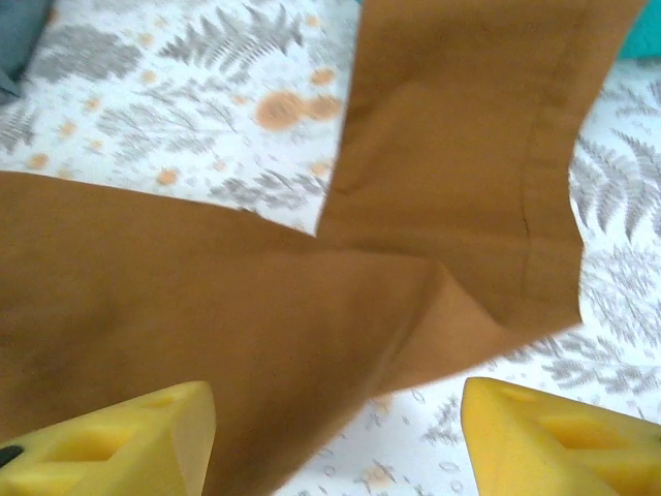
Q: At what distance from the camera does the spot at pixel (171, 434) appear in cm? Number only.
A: 7.2
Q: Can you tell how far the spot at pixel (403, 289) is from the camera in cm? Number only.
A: 28.0
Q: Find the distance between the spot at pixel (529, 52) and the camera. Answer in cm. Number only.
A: 28.5
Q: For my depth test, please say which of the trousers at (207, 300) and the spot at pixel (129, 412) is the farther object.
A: trousers at (207, 300)
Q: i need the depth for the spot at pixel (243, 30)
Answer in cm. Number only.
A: 42.8
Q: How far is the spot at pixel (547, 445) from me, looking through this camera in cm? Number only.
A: 6.2
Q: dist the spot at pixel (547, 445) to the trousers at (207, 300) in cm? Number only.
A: 25.9
